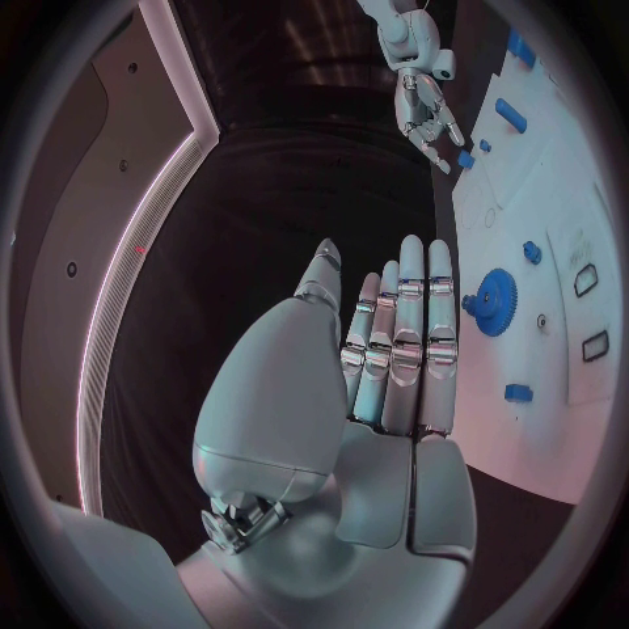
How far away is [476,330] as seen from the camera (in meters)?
0.17

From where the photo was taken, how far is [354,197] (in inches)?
27.13

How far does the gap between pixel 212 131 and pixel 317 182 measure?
3.415 feet

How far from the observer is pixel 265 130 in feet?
3.03

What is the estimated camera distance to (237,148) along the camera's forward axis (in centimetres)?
91.3

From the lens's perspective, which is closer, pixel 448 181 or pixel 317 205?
pixel 448 181

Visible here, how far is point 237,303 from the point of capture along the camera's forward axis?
64.2 centimetres

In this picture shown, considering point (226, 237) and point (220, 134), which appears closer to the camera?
point (226, 237)

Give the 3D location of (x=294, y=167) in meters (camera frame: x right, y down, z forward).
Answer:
(-0.118, -0.597, 0.781)

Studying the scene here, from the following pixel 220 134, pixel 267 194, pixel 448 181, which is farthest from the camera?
pixel 220 134

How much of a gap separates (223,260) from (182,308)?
267 mm

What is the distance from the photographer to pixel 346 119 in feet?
2.79

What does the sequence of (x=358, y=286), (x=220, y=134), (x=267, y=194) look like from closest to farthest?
(x=358, y=286) → (x=267, y=194) → (x=220, y=134)

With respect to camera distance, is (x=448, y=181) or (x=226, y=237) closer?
(x=448, y=181)

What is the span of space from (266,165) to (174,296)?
2.364 ft

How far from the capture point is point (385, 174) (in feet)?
2.32

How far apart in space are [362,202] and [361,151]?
320 mm

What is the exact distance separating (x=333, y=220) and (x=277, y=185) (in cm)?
33.8

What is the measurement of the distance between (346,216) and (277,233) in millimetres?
286

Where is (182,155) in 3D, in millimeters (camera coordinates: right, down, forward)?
(-929, -881, 825)

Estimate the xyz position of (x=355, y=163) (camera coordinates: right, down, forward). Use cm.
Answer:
(18.8, -59.6, 74.4)

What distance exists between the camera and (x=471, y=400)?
15.7 centimetres

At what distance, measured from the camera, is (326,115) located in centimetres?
86.7
